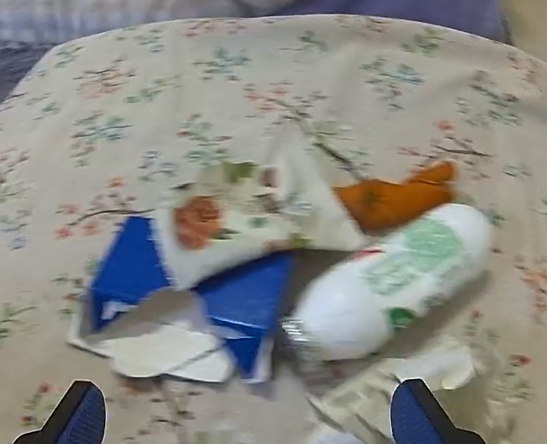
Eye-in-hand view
1. how much deeper in the frame is point (x=287, y=105) than point (x=331, y=370)
In cm, please. Return JSON.
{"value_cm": 11.0}
2. Guess how far point (x=196, y=115) is from the lens. In cm, please. Return JSON.
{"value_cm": 30.8}
3. By how much does the camera's distance to point (x=378, y=24) exceed its distance to point (x=481, y=186)? In cm, please. Return JSON.
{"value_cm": 7.3}
4. depth from camera for point (x=232, y=369)
In cm, please. Return JSON.
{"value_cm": 19.8}
5. Estimate depth: point (x=253, y=393). In cm, please. Return JSON.
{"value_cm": 19.1}
